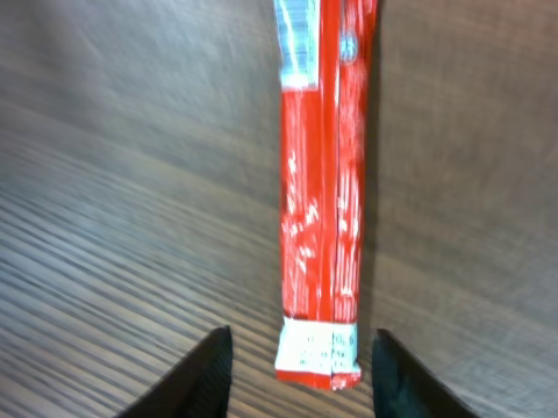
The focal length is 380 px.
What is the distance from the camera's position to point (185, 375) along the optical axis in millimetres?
68

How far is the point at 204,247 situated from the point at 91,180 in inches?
2.26

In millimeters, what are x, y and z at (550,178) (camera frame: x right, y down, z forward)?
(88, -10, 116)

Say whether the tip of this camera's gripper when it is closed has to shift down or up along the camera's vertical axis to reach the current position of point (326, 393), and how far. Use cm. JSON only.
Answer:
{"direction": "down", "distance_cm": 4.1}

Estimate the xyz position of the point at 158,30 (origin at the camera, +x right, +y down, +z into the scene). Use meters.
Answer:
(-0.045, -0.067, 0.144)

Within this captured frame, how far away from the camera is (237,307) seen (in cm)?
15.7

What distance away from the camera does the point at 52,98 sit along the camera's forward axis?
16.2 cm

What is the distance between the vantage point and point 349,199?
0.375ft

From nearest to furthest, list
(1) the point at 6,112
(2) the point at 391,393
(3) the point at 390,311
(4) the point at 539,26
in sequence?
(2) the point at 391,393 → (4) the point at 539,26 → (3) the point at 390,311 → (1) the point at 6,112

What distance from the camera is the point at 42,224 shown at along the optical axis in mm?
177

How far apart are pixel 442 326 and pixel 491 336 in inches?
0.67

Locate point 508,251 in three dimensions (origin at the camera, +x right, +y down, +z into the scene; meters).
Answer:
(0.079, 0.015, 0.124)

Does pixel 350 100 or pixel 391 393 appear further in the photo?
pixel 350 100

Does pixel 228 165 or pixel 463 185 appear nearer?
pixel 463 185

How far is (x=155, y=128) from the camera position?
0.152m

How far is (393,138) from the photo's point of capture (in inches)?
5.01

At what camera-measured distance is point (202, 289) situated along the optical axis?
0.160 metres

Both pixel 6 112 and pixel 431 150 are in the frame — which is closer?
pixel 431 150

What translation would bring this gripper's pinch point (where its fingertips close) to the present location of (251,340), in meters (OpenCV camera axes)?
(-0.017, 0.020, 0.063)

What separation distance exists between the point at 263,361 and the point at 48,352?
0.368ft

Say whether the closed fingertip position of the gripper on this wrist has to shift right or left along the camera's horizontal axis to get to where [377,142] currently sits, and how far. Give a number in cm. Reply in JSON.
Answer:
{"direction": "right", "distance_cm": 2.9}

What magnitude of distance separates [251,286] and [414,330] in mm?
65

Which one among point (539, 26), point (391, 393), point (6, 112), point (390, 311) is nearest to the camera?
point (391, 393)

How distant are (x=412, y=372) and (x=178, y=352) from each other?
12.7 cm

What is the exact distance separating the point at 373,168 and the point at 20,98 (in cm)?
15.2

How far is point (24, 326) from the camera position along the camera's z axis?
192 mm

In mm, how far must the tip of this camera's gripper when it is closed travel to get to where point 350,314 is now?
31
